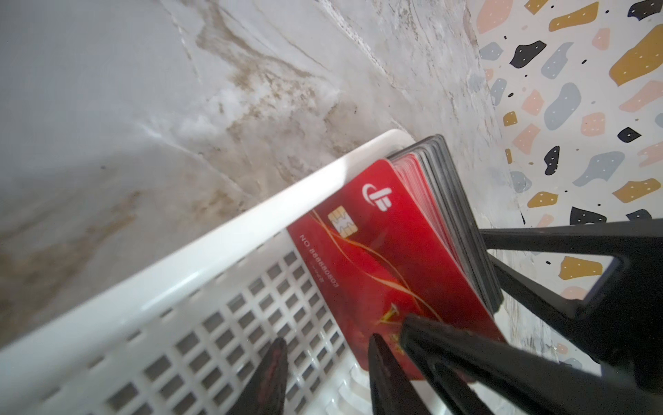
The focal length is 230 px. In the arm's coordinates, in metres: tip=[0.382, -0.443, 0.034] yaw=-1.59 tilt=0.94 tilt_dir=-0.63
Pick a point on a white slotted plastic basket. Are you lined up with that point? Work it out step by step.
White slotted plastic basket: at (162, 346)
Spot straight below the gripper: (316, 343)
Error right in the image: about -0.056 m
Error up in the image: about 0.007 m
Image right, in the arm's axes = (cos(yaw), sin(yaw)) = (cos(-1.59), sin(-1.59)) = (-0.019, -1.000)
Image up, in the arm's axes = (-sin(yaw), cos(yaw)) = (1.000, -0.019)
Move = error right * image right + error up * image up = -0.056 * (-0.019, -1.000) + 0.007 * (1.000, -0.019) = (0.008, 0.056) m
New position = tip + move = (0.382, -0.443) + (0.008, 0.056) = (0.390, -0.387) m
Distance to move = sqrt(0.008^2 + 0.056^2) = 0.057 m
Lined up (within 0.02 m)? 0.057 >= 0.02, so no
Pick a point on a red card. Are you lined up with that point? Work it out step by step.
Red card: at (383, 267)
Spot straight below the gripper: (316, 343)
Error right in the image: about 0.001 m
Error up in the image: about 0.029 m
Image right, in the arm's axes = (cos(yaw), sin(yaw)) = (cos(-1.59), sin(-1.59)) = (-0.019, -1.000)
Image up, in the arm's axes = (-sin(yaw), cos(yaw)) = (1.000, -0.019)
Move = error right * image right + error up * image up = 0.001 * (-0.019, -1.000) + 0.029 * (1.000, -0.019) = (0.029, -0.002) m
New position = tip + move = (0.382, -0.443) + (0.029, -0.002) = (0.411, -0.445) m
Distance to move = sqrt(0.029^2 + (-0.002)^2) = 0.029 m
Lined up (within 0.02 m)? 0.029 >= 0.02, so no
